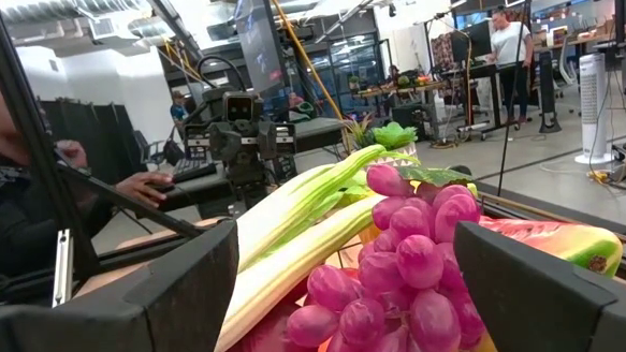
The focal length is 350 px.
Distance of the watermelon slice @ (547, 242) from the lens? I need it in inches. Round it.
Looks like 6 inches.
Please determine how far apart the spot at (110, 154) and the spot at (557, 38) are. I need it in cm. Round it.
About 647 centimetres.
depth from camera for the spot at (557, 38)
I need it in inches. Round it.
It's 183 inches away.
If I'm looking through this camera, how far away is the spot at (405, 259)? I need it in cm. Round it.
Roughly 13 centimetres from the viewpoint.
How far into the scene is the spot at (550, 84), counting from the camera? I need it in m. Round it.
Roughly 4.20 metres from the viewpoint.
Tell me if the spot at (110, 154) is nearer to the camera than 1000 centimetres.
yes
